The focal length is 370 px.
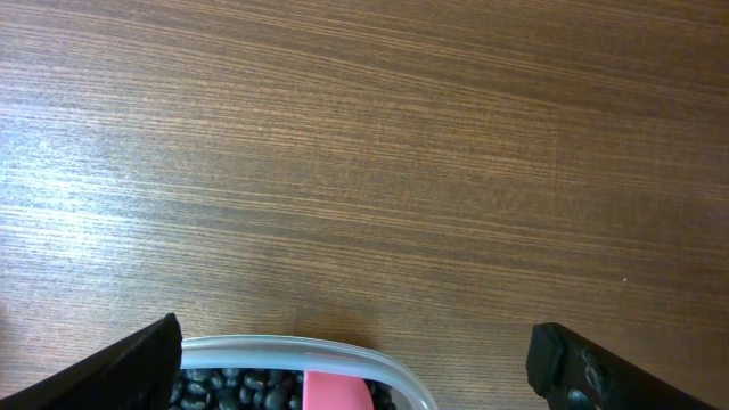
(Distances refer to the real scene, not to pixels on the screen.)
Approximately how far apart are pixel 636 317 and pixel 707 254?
0.229 feet

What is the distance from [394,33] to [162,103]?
0.163m

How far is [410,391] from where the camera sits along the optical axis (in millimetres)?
168

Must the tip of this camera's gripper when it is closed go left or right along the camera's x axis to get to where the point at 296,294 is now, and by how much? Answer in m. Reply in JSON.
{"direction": "left", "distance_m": 0.041}

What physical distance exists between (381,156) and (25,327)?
0.811 feet

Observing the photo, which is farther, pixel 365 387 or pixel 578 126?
pixel 578 126

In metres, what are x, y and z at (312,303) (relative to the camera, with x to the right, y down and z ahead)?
(-0.031, 0.064, 0.238)

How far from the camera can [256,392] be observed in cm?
18.2

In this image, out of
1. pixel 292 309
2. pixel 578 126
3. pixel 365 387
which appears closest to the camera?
pixel 365 387

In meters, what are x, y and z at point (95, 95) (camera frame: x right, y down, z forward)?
(-0.174, -0.072, 0.240)

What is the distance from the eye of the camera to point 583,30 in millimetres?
264

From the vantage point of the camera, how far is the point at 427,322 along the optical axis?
0.794 ft

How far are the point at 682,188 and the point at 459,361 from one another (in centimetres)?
20.1

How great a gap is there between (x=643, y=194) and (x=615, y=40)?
0.113m

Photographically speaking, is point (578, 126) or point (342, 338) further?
point (578, 126)

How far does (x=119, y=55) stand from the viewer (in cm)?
24.3

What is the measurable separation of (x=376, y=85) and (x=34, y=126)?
224mm

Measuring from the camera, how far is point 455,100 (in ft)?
0.834

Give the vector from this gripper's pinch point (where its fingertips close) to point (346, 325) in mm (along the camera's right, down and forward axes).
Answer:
(-9, 43, 144)

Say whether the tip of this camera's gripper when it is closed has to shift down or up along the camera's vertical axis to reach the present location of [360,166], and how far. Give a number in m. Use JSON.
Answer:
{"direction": "up", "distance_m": 0.060}

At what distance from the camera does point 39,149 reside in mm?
235

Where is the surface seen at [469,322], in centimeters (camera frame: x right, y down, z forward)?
(7.2, 7.8, 24.4)

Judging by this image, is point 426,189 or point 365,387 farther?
point 426,189

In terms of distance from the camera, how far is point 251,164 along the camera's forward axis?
0.243 meters

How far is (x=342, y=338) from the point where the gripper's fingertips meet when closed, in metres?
0.153

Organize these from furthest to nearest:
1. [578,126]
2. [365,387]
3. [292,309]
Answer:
[578,126] > [292,309] > [365,387]

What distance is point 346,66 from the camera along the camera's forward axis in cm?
25.1
